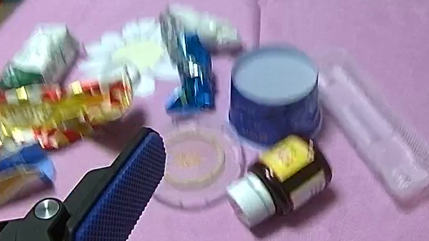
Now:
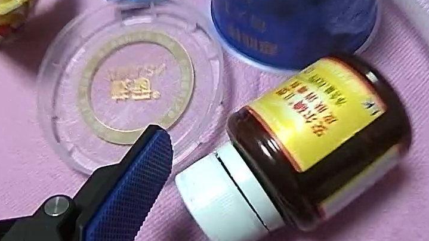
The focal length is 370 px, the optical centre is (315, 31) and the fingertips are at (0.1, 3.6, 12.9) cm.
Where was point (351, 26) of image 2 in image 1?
[304, 125]
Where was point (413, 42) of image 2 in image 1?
[340, 133]
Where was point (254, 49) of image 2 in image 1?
[256, 138]
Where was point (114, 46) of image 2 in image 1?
[175, 140]
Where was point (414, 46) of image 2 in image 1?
[341, 135]
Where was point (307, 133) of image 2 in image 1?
[283, 166]
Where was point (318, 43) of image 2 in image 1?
[287, 132]
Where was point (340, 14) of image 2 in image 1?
[297, 119]
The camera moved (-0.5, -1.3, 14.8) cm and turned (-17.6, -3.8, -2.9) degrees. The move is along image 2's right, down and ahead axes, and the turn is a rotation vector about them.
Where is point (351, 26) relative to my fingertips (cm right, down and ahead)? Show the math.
In image 1: (304, 125)
Lens distortion: small
Without the rotation = (304, 125) rotated by (17.6, 3.8, 2.9) degrees = (327, 9)
Disparity in x = 327 - 351 = -24 px
Pixels from centre = 327 - 315 = 12 px
Depth = (focal length * move right - pixels from centre * move ahead) / disparity = (370 * (-0.5) - 12 * 14.8) / (-24) = (-185 - 177.6) / (-24) = -362.6 / (-24) = 15.1 cm
Right of the camera = (x - centre x) * depth / focal length = (351 - 315) * 15.1 / 370 = 1.5 cm
Down from the camera = (y - centre y) * depth / focal length = (26 - 31) * 15.1 / 370 = -0.2 cm
From the fingertips = (right, down, depth) - fingertips = (1.5, -0.2, 15.1) - (0.1, 3.6, 12.9) = (1.4, -3.8, 2.2) cm
Between the fingers? no
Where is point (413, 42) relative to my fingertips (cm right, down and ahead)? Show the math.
In image 1: (340, 133)
Lens distortion: small
Without the rotation = (340, 133) rotated by (17.6, 3.8, 2.9) degrees = (361, 19)
Disparity in x = 361 - 413 = -52 px
Pixels from centre = 361 - 315 = 46 px
Depth = (focal length * move right - pixels from centre * move ahead) / disparity = (370 * (-0.5) - 46 * 14.8) / (-52) = (-185 - 680.8) / (-52) = -865.8 / (-52) = 16.6 cm
Right of the camera = (x - centre x) * depth / focal length = (413 - 315) * 16.6 / 370 = 4.4 cm
Down from the camera = (y - centre y) * depth / focal length = (42 - 31) * 16.6 / 370 = 0.5 cm
From the fingertips = (right, down, depth) - fingertips = (4.4, 0.5, 16.6) - (0.1, 3.6, 12.9) = (4.3, -3.1, 3.7) cm
Between the fingers? no
